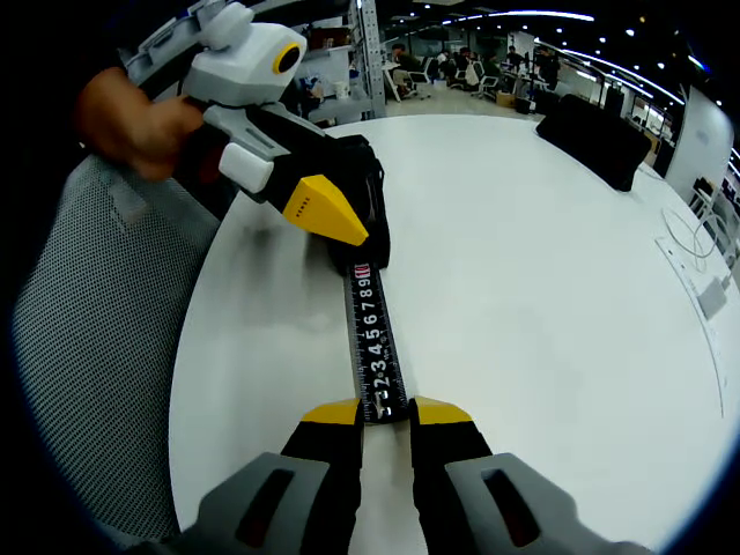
**Estimate depth: the surface at (503, 316). Answer in millimetres.**
146

**How far does the camera sit from the surface at (180, 300)? Answer in millimetres.**
196

**Which is nearer to the camera, would you say: the surface at (426, 343) or the surface at (401, 294)?**
surface at (426, 343)

**Compute the depth of the surface at (317, 339) in camera coordinates. Answer in millimetres.**
151

**What is the distance between the camera and the surface at (414, 195)? Answer in millimetres.**
234

